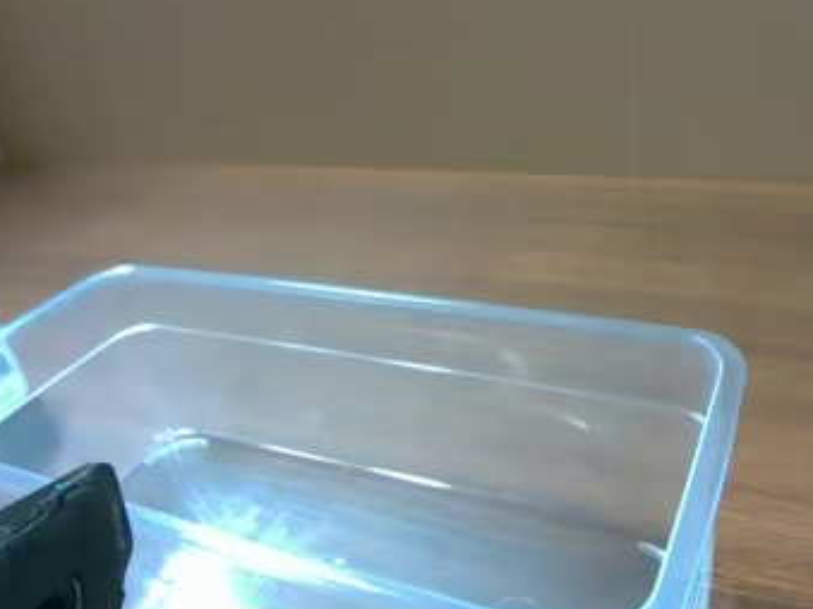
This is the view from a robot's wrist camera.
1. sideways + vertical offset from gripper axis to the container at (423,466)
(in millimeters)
left by 47 millimetres, down by 186 millimetres
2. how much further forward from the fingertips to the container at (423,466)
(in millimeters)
~212 millimetres
